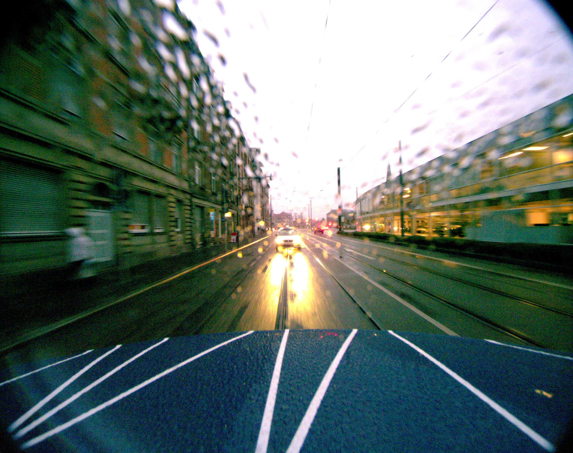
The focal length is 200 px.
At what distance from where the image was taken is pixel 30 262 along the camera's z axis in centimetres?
541

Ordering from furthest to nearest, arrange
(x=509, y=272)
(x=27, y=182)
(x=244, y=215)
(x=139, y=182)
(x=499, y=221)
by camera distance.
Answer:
(x=244, y=215)
(x=499, y=221)
(x=139, y=182)
(x=509, y=272)
(x=27, y=182)

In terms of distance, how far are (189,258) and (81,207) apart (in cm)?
545

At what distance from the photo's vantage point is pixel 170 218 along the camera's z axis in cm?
1167

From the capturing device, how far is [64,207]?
6252 millimetres

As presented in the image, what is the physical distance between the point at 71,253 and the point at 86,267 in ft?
1.82

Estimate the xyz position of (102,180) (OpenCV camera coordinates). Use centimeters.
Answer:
(-685, -178, 743)

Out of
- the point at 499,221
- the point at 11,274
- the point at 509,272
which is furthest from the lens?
the point at 499,221

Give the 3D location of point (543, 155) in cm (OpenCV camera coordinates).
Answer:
(1505, -429, 1186)

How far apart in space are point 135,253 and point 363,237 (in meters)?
20.6

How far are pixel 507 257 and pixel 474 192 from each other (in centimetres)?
866

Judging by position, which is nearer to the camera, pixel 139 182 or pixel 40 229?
pixel 40 229

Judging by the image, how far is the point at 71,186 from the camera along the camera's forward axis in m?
6.39

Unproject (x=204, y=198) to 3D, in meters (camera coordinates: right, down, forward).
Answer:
(-6.61, -2.35, 15.98)

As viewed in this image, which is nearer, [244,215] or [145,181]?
[145,181]

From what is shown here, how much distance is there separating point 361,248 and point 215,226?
11.7 meters

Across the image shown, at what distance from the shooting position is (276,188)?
75.1 ft

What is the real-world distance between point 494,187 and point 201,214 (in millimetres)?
20381

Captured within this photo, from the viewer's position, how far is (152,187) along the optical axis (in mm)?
10217

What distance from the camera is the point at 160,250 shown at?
10.7m

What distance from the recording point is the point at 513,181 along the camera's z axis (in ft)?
37.9

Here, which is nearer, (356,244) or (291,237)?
(291,237)

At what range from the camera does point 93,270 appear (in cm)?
559
